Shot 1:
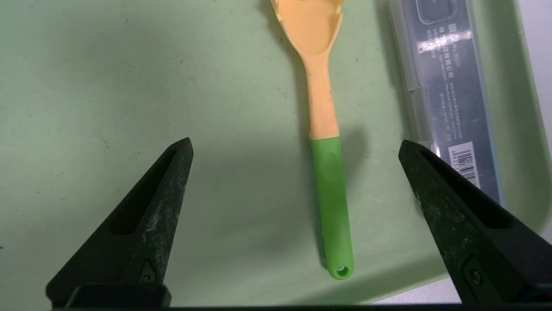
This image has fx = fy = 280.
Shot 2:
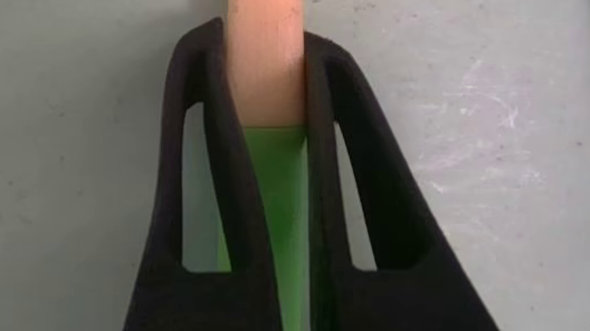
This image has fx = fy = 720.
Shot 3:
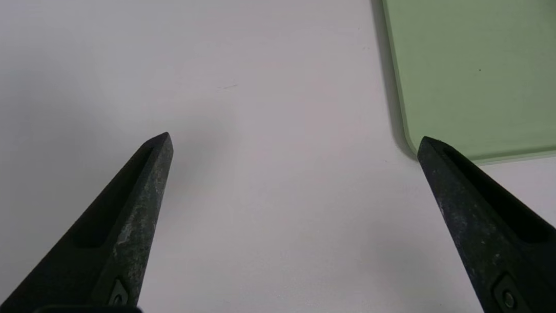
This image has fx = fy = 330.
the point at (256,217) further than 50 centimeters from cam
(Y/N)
N

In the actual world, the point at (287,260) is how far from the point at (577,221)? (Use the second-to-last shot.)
The distance is about 5.8 centimeters.

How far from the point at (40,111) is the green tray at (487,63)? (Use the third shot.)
About 40.3 centimeters.

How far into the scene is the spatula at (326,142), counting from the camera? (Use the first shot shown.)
About 13.7 centimeters.

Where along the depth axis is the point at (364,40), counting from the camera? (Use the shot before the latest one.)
It's 13.1 centimeters away.

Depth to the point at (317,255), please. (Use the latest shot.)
Close to 27.8 centimeters.

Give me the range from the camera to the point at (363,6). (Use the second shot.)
Depth: 13.0 centimeters.

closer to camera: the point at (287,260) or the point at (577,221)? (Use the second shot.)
Closer: the point at (287,260)

